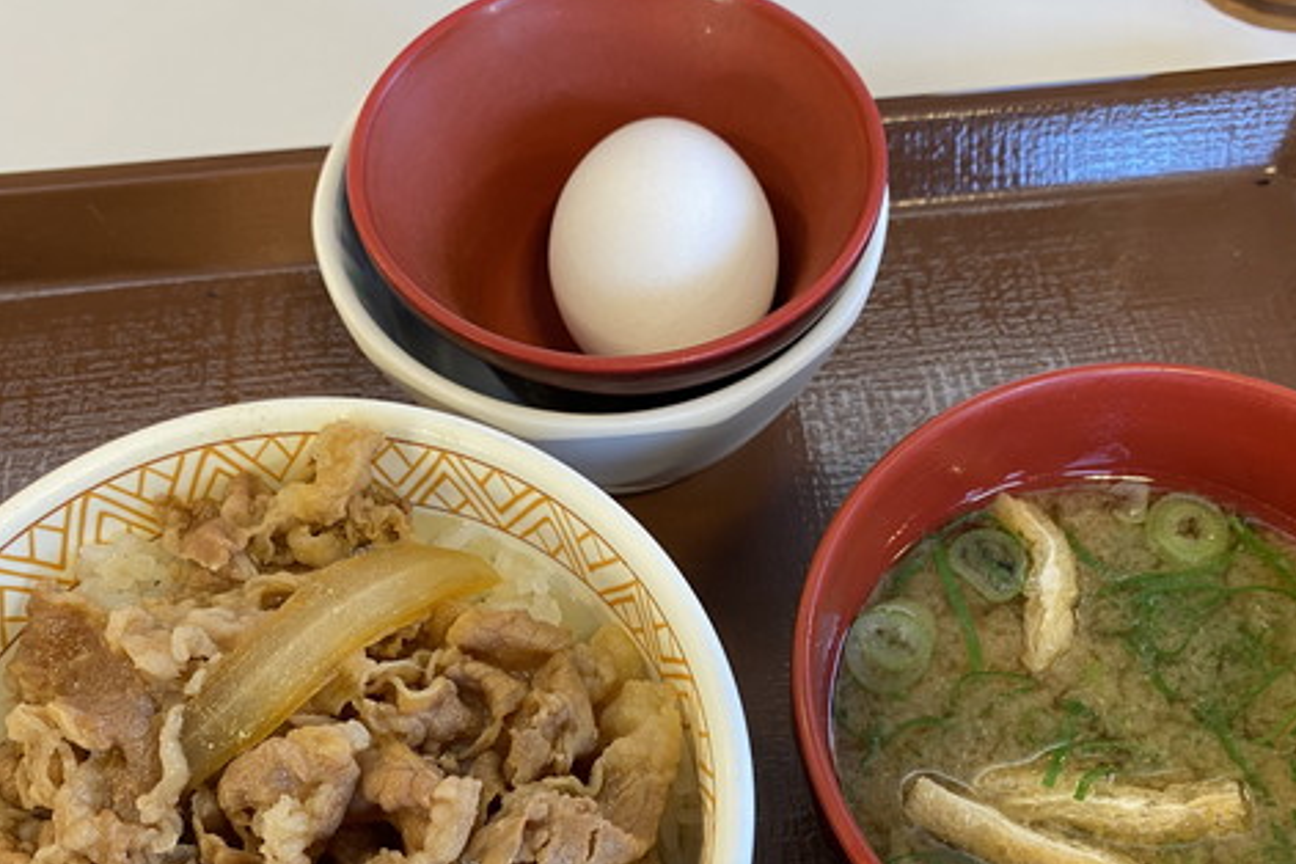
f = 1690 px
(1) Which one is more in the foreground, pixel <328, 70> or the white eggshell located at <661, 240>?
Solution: The white eggshell located at <661, 240>.
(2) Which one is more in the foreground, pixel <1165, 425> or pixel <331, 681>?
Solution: Pixel <331, 681>.
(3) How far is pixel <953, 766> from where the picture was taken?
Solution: The depth is 0.292 m.
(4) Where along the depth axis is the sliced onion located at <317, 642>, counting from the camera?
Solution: Estimated at 0.260 m.
